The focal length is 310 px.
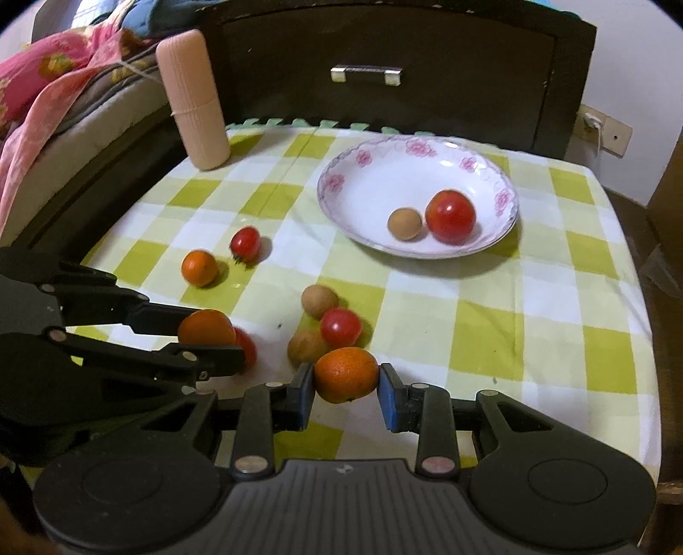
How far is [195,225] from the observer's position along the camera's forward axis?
310 millimetres

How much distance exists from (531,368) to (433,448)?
175mm

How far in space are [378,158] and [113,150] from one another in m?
0.356

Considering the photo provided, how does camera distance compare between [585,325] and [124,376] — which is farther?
[585,325]

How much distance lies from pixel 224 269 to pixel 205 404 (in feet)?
0.694

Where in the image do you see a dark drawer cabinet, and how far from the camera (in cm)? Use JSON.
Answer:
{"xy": [366, 75], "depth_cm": 33.1}

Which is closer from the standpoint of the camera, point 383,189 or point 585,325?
point 585,325

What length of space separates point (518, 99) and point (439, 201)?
0.224 metres

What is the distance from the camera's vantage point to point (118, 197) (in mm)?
343

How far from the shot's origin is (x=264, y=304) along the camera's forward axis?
249mm

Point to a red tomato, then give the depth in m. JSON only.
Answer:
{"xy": [450, 217], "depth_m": 0.234}

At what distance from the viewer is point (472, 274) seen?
24.8 centimetres

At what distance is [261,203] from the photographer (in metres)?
0.322

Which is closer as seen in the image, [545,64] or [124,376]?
[124,376]

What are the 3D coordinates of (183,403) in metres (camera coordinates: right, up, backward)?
(-0.046, -0.031, -0.080)

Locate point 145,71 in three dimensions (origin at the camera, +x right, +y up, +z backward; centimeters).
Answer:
(-28.4, 32.3, -30.2)

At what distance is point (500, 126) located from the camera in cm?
33.2

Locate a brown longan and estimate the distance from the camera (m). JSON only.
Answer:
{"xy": [404, 223], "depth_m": 0.250}

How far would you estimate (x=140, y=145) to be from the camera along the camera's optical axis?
14.04 inches

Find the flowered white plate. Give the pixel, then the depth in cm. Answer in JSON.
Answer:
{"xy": [367, 192], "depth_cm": 30.5}

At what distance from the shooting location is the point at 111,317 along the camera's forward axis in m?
0.140
